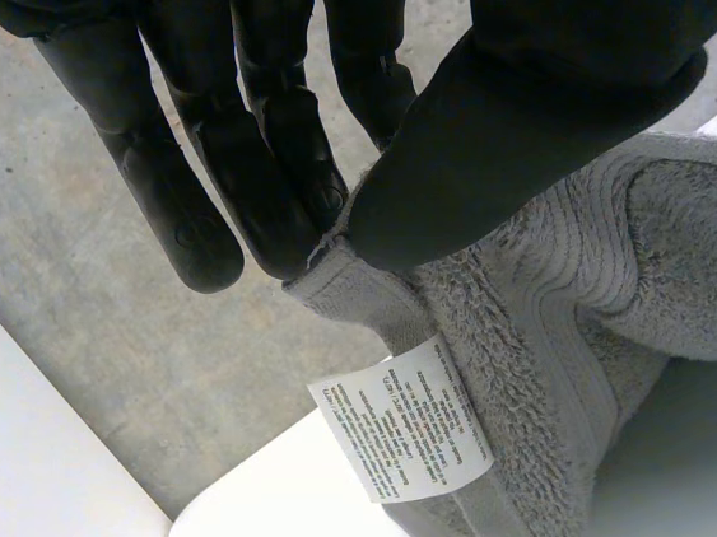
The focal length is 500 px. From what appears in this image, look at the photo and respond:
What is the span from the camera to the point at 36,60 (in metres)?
0.580

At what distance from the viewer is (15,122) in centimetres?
58.1

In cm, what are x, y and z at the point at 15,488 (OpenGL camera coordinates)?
(-32.3, -20.7, -45.1)

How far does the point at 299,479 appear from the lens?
522mm

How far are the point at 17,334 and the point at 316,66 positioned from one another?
0.502m

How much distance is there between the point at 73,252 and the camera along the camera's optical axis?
1.987ft

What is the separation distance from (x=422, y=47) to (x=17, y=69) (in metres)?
0.492

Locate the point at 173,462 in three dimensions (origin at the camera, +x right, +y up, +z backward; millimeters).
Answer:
(-246, -259, -649)

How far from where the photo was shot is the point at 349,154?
0.652 metres

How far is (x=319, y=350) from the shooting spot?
669 mm

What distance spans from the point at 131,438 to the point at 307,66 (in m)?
0.531

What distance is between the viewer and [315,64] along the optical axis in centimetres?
63.6

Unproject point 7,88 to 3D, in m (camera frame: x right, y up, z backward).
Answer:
(-0.413, 0.212, -0.576)

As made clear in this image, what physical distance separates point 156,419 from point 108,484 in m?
0.093

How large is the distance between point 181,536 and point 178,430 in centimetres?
13.0

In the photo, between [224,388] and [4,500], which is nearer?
[4,500]

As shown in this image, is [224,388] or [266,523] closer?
[266,523]

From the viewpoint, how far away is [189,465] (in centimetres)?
65.2

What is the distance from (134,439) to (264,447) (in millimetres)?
170

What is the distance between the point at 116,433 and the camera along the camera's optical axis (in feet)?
2.075
